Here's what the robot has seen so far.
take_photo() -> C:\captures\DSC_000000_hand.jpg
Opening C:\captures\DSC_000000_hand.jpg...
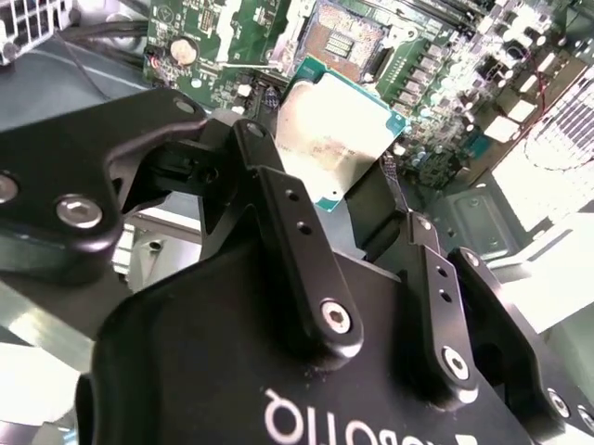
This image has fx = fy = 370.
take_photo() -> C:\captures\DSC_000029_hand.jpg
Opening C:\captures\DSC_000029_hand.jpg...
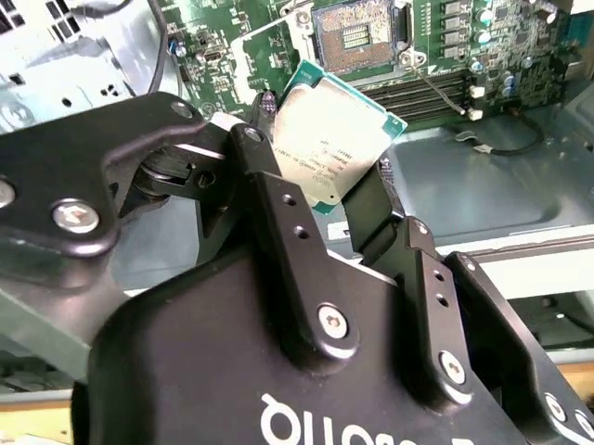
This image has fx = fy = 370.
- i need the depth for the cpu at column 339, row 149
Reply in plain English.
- Close to 14.7 cm.
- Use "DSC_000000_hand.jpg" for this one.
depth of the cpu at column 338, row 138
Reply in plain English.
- Approximately 14.6 cm.
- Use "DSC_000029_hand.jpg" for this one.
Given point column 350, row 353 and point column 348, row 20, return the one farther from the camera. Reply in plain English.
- Point column 348, row 20, by depth.
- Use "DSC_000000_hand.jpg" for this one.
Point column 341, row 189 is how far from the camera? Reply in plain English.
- About 16.3 cm from the camera.
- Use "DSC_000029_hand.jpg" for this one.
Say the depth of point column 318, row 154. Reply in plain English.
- The camera is 14.9 cm from point column 318, row 154.
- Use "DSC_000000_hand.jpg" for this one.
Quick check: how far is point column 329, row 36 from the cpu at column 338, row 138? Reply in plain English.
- 17.3 cm or so.
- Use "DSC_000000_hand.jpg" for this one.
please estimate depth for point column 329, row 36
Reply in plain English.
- I'd estimate 28.1 cm.
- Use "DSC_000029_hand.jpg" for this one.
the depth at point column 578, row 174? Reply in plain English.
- Looks like 24.4 cm.
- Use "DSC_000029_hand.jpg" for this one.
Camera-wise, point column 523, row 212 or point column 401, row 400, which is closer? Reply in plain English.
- Should be point column 401, row 400.
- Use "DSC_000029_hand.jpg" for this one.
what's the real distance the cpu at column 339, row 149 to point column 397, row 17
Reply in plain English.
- Roughly 17.7 cm in a straight line.
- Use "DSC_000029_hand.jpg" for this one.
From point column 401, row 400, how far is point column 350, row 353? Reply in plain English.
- Straight line: 1.7 cm.
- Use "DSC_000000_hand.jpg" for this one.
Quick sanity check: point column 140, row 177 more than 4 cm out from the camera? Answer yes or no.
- Yes
